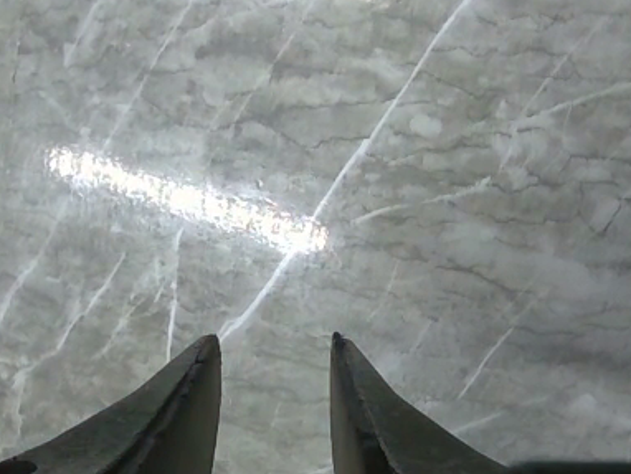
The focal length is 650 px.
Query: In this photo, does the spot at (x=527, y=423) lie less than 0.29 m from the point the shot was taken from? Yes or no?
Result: yes
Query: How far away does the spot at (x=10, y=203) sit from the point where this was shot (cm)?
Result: ~25.4 cm
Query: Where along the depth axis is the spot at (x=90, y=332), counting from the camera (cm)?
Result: ~25.8 cm
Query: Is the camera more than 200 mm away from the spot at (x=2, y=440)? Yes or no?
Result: yes
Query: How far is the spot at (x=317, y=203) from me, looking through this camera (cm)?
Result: ~22.4 cm
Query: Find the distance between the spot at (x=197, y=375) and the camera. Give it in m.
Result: ~0.119 m
